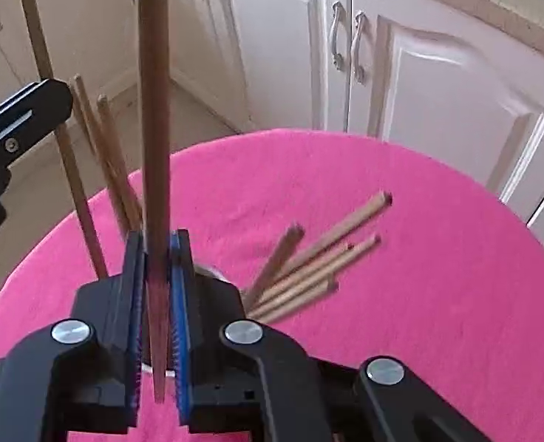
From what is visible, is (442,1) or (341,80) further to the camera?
(341,80)

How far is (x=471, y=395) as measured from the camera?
33.4 centimetres

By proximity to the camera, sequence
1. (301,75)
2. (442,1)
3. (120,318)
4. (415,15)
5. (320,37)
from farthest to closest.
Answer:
1. (301,75)
2. (320,37)
3. (415,15)
4. (442,1)
5. (120,318)

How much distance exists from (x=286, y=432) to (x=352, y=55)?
0.745 metres

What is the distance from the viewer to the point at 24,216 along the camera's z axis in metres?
1.277

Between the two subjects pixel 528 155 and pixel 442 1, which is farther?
pixel 528 155

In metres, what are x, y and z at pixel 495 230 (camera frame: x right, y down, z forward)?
(0.219, 0.019, 0.407)

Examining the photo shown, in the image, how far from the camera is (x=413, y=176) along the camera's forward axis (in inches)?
17.59

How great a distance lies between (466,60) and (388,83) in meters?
0.177

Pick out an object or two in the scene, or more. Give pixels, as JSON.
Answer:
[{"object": "darker chopstick", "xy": [154, 117]}]

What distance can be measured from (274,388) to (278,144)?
0.423m

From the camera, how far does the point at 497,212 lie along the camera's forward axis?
416mm

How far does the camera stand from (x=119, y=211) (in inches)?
10.31

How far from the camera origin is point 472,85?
0.584 m

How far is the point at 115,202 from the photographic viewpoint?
0.851 feet

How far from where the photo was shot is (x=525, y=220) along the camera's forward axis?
0.664 metres

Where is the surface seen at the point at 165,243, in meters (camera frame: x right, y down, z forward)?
(-0.026, 0.006, 0.109)

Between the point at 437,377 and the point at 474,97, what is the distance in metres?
0.416
